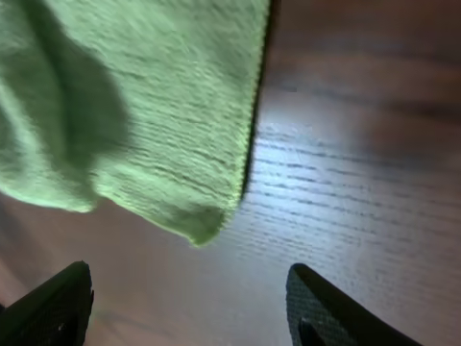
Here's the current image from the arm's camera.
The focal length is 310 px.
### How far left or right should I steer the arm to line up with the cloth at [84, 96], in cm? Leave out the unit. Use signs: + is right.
-5.0

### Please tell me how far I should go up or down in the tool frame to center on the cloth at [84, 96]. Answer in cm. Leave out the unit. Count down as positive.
-4.1

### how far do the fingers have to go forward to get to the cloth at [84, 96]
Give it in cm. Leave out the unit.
8.1

